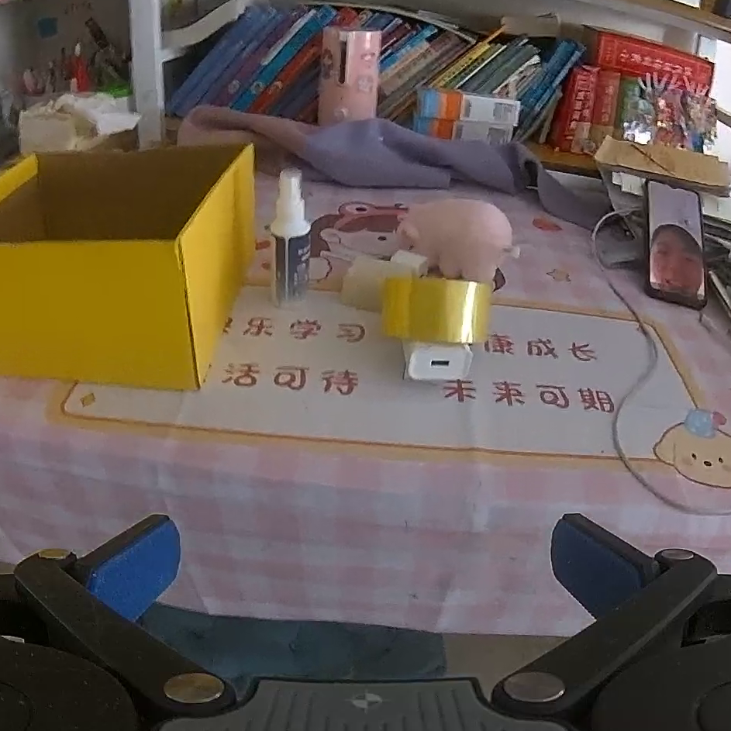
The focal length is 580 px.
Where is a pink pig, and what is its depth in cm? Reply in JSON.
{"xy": [461, 235], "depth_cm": 51.0}
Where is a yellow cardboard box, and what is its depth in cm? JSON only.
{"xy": [87, 266], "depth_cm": 33.3}
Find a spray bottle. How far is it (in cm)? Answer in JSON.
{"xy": [289, 228], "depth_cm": 44.4}
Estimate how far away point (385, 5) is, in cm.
75.6
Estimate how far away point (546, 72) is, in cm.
76.3
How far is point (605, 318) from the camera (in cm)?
51.6
